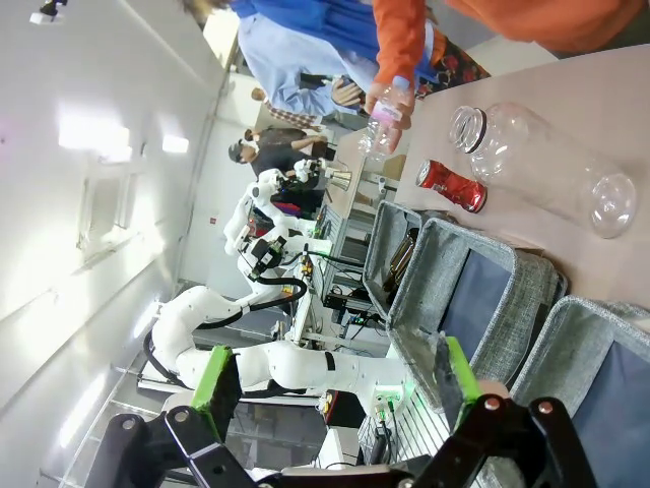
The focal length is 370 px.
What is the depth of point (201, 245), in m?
5.17
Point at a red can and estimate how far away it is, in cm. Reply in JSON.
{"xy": [452, 185], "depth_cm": 60.6}
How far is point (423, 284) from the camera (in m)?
0.66
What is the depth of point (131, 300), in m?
3.71
